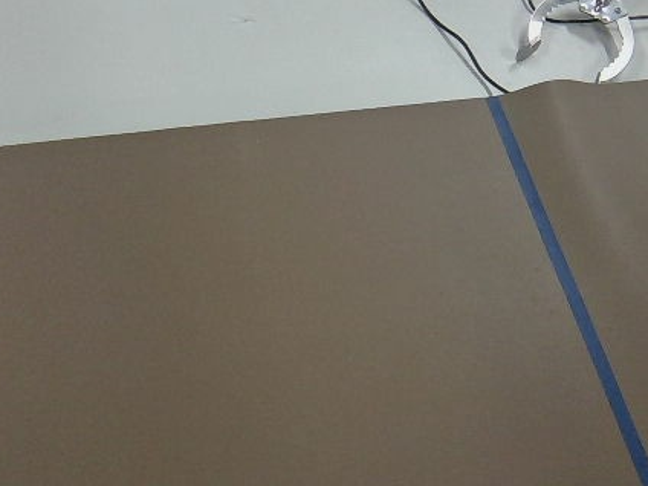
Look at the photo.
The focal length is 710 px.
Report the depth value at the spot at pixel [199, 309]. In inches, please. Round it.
17 inches
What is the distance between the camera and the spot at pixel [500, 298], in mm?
446 millimetres
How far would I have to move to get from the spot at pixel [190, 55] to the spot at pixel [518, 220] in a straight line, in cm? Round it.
34 centimetres
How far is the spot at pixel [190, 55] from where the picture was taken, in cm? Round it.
65 centimetres
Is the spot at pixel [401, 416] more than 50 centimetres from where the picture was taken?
no
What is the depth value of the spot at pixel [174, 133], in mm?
480 millimetres
